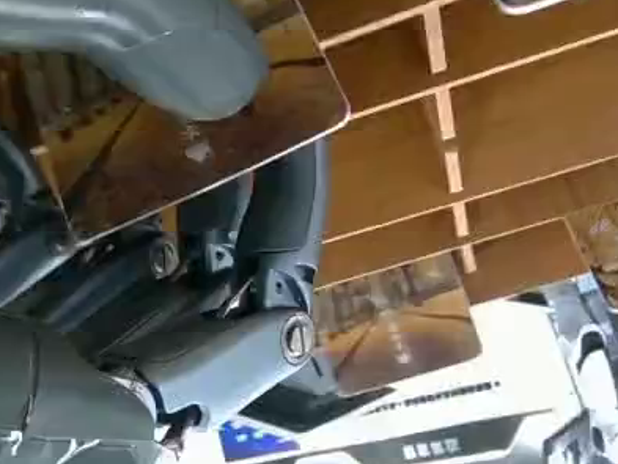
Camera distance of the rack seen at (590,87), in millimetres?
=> Maybe 222 millimetres.
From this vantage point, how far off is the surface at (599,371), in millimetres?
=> Looks like 1960 millimetres.
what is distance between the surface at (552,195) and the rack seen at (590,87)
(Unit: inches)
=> Looks like 1.6 inches.
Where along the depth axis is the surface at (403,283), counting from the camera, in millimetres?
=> I'd estimate 275 millimetres.
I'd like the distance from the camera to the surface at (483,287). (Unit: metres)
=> The surface at (483,287) sits about 0.275 metres away.
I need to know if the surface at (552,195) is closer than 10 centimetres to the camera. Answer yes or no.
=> no
